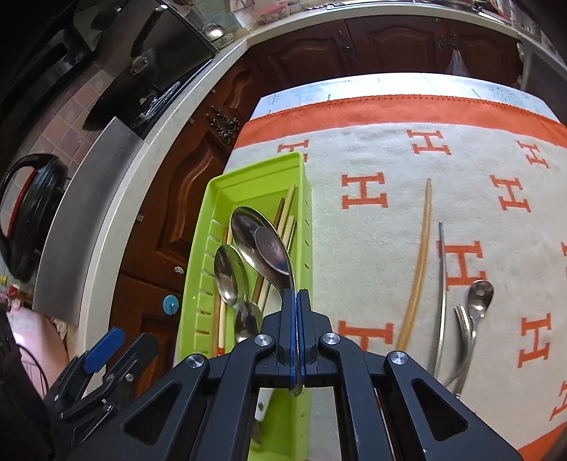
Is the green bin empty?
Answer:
No, it holds utensils.
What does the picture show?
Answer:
A black gripper reaches over a lime-green bin of spoons and chopsticks, beside more utensils on an orange-and-white cloth in a kitchen.
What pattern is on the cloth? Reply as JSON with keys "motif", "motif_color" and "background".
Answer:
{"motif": "repeated H-like shapes", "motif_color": "orange", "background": "white"}
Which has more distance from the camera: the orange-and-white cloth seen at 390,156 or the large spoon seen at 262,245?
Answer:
The orange-and-white cloth
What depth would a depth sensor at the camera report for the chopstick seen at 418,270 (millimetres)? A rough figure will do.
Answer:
~160 mm
